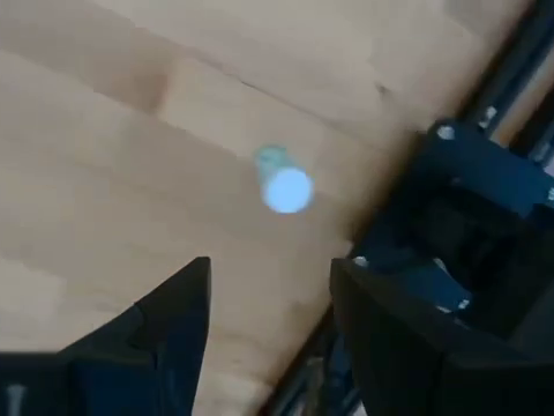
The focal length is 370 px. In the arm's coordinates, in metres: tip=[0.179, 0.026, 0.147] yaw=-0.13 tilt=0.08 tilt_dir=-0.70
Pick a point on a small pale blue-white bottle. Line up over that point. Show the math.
Small pale blue-white bottle: at (285, 183)
Going straight down, the gripper lands at: (241, 140)
Gap right in the image ≈ 0.021 m
Gap up in the image ≈ -0.011 m
Image right, in the arm's axes = (cos(yaw), sin(yaw)) = (cos(-0.13), sin(-0.13)) = (0.992, -0.130)
Image up, in the arm's axes = (-sin(yaw), cos(yaw)) = (0.130, 0.992)
Move = gap right × image right + gap up × image up = 0.021 × (0.992, -0.130) + (-0.011) × (0.130, 0.992) = (0.019, -0.014) m
Goal = tip + move = (0.179, 0.026) + (0.019, -0.014) = (0.198, 0.012) m
Length of the move = √(0.019² + (-0.014)²) = 0.024 m
Already lined up (within 0.02 m)? 0.024 ≥ 0.02, so no
